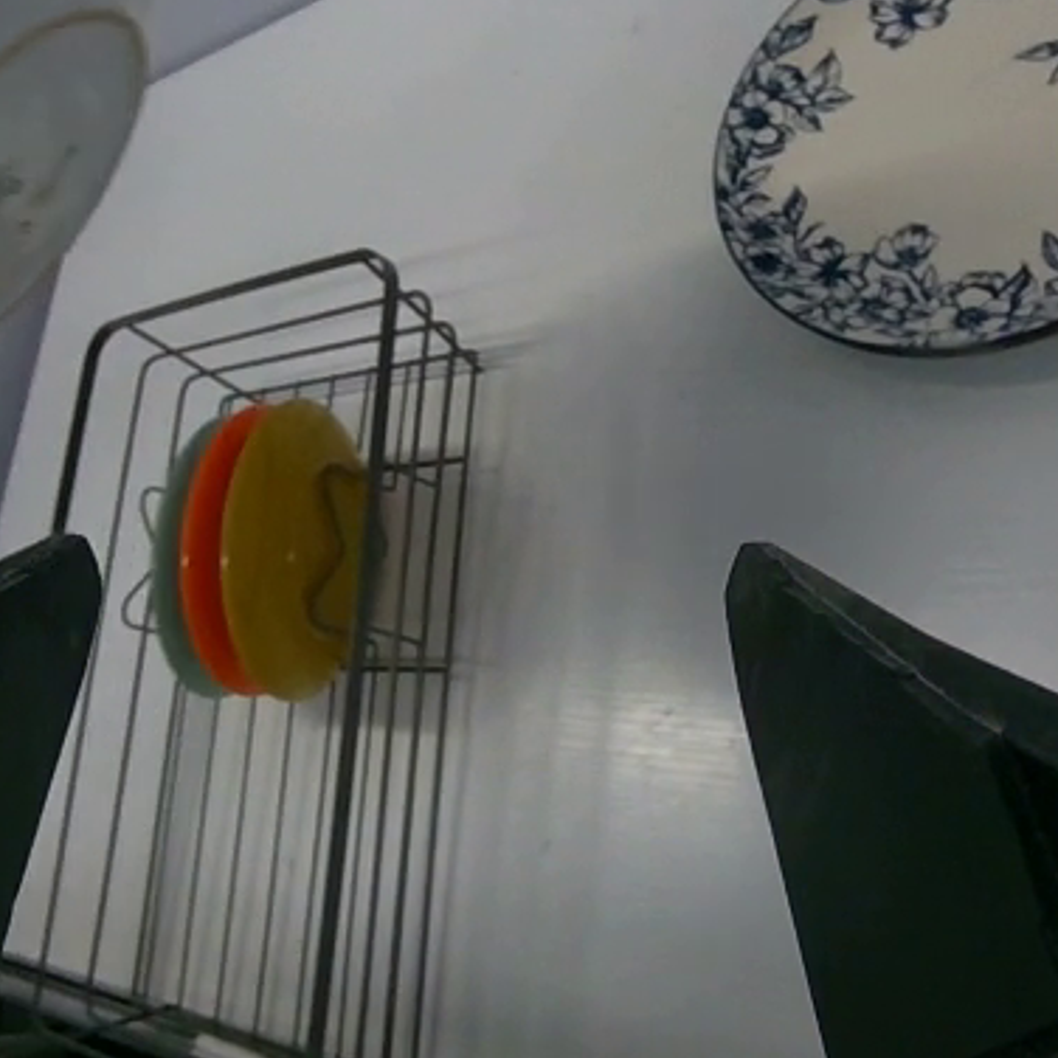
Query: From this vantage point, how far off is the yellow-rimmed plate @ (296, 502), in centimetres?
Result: about 52.3 centimetres
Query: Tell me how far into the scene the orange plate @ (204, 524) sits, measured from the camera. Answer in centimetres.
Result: about 50.6 centimetres
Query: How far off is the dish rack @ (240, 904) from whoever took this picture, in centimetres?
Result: about 59.3 centimetres
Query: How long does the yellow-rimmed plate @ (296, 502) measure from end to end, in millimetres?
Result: about 140 millimetres
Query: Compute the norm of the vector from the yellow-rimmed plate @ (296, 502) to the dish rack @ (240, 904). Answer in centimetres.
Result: about 23.7 centimetres
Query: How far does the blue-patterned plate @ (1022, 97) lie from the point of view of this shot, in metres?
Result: about 0.445 metres
